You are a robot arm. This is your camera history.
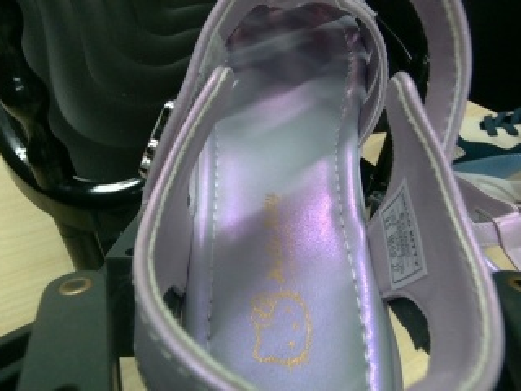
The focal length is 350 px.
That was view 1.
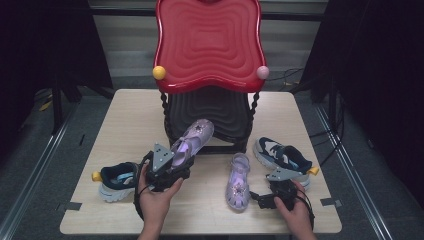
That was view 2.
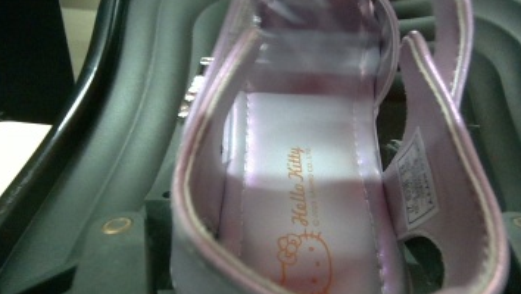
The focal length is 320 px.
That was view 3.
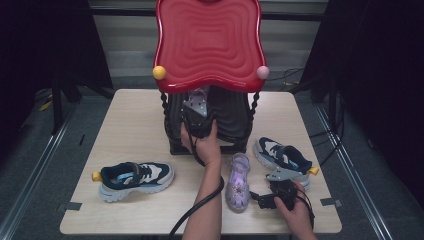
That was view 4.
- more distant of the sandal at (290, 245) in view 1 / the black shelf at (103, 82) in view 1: the black shelf
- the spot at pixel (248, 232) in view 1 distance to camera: 0.093 meters
